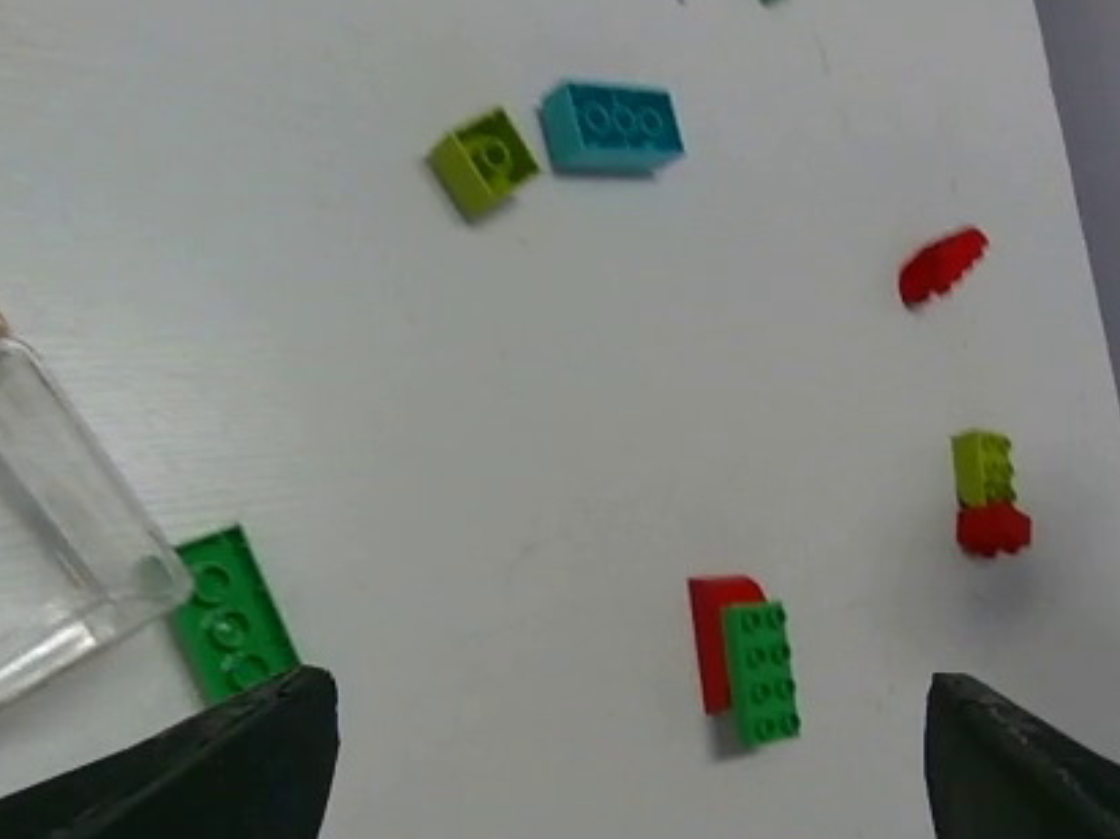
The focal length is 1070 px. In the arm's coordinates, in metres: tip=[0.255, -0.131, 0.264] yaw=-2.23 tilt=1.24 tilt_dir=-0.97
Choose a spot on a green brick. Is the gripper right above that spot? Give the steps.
Green brick: at (232, 633)
Where the gripper would land: (123, 769)
Gap right in the picture ≈ 0.027 m
Gap up in the picture ≈ 0.046 m
Picture right, in the arm's axes = (cos(yaw), sin(yaw)) = (cos(-2.23), sin(-2.23)) = (-0.612, -0.790)
Picture up, in the arm's axes = (-sin(yaw), cos(yaw)) = (0.790, -0.612)
Move = gap right × picture right + gap up × picture up = 0.027 × (-0.612, -0.790) + 0.046 × (0.790, -0.612) = (0.020, -0.049) m
Goal = tip + move = (0.255, -0.131) + (0.020, -0.049) = (0.275, -0.180) m
Distance to move = √(0.020² + (-0.049)²) = 0.053 m
Lined up (within 0.02 m)? 0.053 ≥ 0.02, so no
